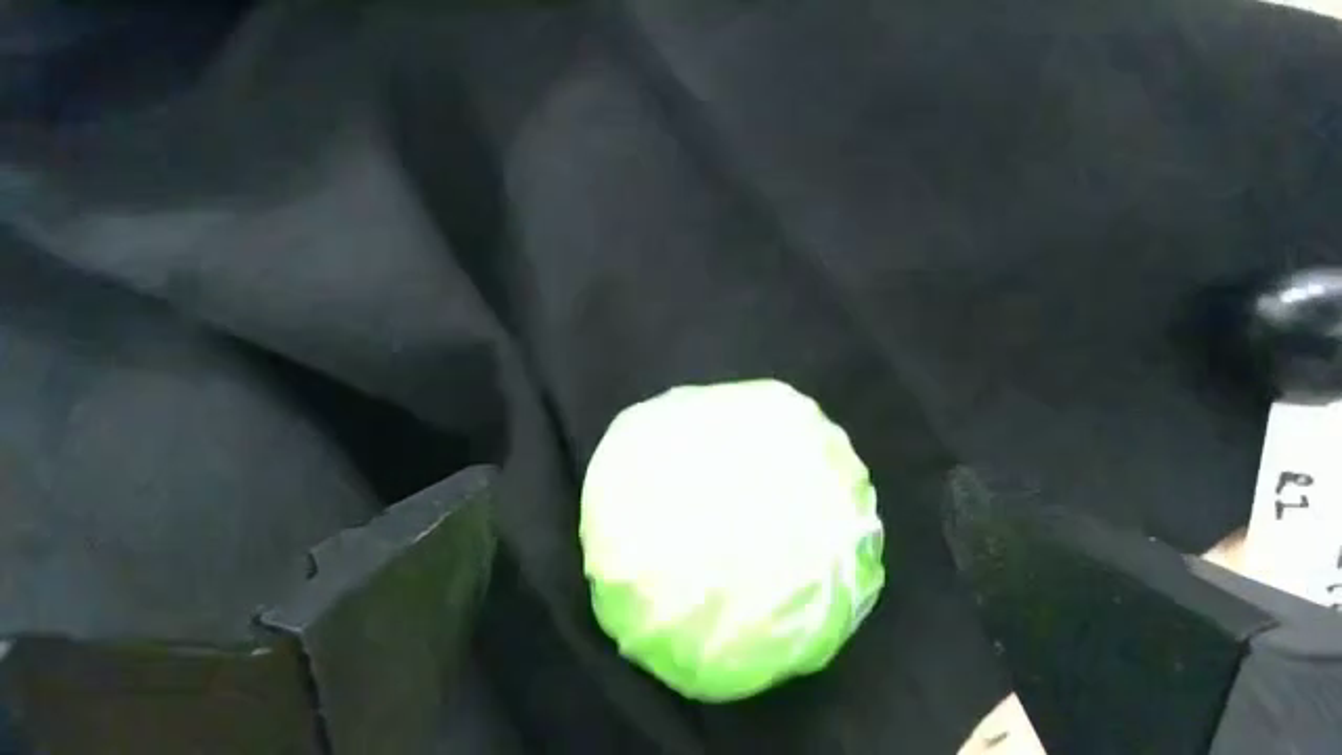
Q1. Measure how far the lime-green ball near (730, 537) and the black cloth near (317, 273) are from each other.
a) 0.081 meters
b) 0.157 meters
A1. a

